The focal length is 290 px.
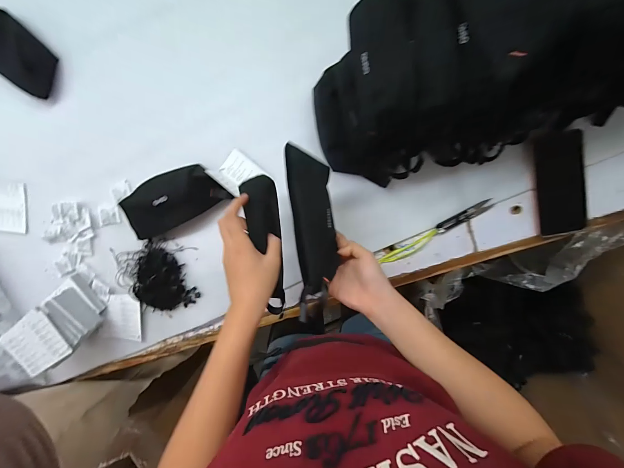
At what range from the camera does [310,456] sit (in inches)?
8.15

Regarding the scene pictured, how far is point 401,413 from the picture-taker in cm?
22.9

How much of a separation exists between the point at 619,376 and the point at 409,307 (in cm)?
94.4

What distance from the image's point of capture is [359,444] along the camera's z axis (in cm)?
21.2

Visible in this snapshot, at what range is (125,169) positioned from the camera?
0.565 metres

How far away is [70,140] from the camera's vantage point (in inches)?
21.70

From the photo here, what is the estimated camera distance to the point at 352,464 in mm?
200

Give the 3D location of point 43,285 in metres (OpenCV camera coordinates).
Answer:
(-0.566, 0.108, 0.614)

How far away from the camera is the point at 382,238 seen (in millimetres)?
535

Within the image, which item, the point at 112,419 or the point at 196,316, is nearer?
the point at 196,316

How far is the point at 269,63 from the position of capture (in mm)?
594

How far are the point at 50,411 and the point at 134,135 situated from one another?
0.580 meters

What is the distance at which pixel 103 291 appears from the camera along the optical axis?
59.3 centimetres

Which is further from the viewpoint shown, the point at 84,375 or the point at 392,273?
the point at 84,375

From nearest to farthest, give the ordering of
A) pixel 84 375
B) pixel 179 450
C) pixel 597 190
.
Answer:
pixel 179 450 < pixel 597 190 < pixel 84 375

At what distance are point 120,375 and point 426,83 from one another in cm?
86.0

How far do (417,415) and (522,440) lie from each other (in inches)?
6.31

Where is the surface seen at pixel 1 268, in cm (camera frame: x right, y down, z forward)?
(-65.3, 7.2, 61.2)

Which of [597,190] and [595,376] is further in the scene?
[595,376]

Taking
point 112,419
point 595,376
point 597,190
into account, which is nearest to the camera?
point 597,190

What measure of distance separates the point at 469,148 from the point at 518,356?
899 mm

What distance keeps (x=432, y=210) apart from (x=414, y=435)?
15.05 inches

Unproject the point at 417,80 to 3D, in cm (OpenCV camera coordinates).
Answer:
(13.2, -19.2, 36.5)
